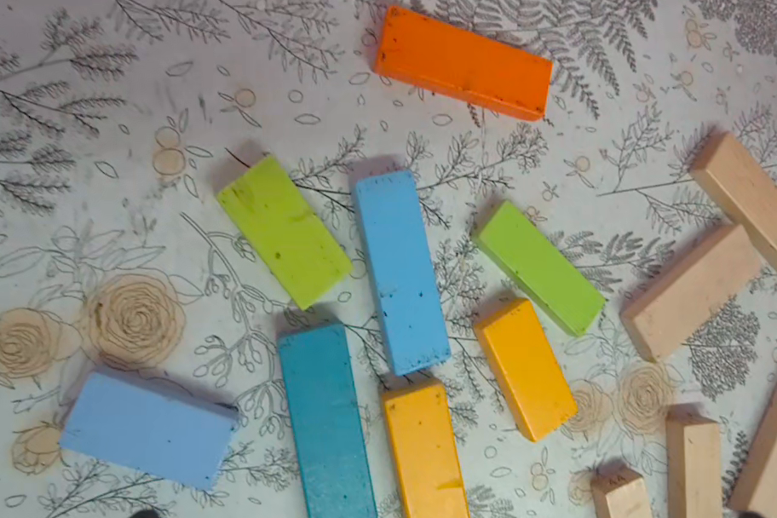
Question: Sanity check: how long is the yellow block at (510,333) really? (in millimetres) Digits only.
Answer: 62

